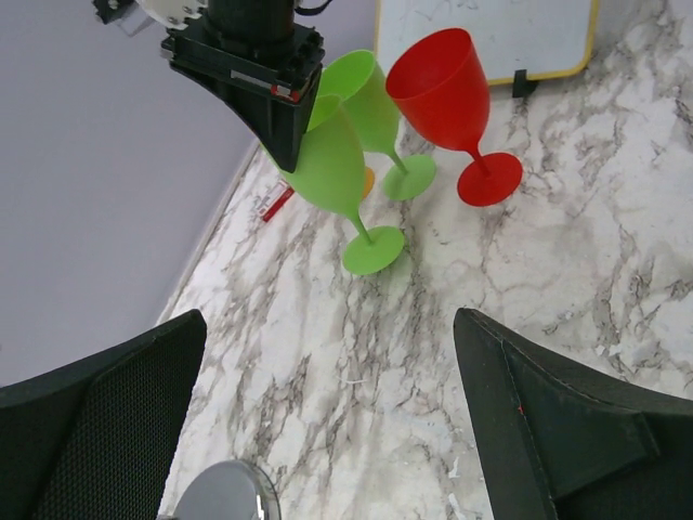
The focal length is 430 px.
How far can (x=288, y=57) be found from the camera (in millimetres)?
283

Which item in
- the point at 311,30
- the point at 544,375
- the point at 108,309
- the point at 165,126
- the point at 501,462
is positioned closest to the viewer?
the point at 544,375

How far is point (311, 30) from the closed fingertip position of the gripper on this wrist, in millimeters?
251

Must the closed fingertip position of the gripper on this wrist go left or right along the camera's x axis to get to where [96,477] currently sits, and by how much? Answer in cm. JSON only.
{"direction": "left", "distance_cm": 4.3}

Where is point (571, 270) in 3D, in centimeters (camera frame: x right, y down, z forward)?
(19.9, 0.4, 38.0)

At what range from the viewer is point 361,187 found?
0.41m

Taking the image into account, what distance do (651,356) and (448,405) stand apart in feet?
0.53

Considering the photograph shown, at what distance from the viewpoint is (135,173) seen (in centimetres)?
68.9

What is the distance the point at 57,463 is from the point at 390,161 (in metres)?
0.56

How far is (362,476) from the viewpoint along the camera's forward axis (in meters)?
0.39

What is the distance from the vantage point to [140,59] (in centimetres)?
68.3

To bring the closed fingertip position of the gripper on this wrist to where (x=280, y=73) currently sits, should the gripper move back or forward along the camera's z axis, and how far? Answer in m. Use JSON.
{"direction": "forward", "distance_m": 0.126}

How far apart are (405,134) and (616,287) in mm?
352

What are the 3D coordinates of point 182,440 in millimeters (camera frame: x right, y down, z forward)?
(-216, 224, 542)

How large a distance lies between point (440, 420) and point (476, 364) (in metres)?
0.28

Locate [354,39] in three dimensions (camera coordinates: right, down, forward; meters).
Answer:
(0.008, -0.431, 0.805)

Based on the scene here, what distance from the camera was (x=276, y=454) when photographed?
0.45 metres

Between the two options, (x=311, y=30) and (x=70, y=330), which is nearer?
(x=311, y=30)

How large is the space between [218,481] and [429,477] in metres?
0.24

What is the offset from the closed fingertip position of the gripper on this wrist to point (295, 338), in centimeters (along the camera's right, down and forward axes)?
(-6.1, 7.1, 37.3)

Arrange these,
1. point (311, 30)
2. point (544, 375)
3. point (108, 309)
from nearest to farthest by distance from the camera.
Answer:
1. point (544, 375)
2. point (311, 30)
3. point (108, 309)

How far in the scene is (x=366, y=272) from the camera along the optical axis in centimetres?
46.7

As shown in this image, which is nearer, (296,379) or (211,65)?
(211,65)

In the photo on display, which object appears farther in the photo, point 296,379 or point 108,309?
point 108,309

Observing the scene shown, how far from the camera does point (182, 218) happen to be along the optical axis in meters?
0.76

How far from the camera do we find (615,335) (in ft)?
1.10

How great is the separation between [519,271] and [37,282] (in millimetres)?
631
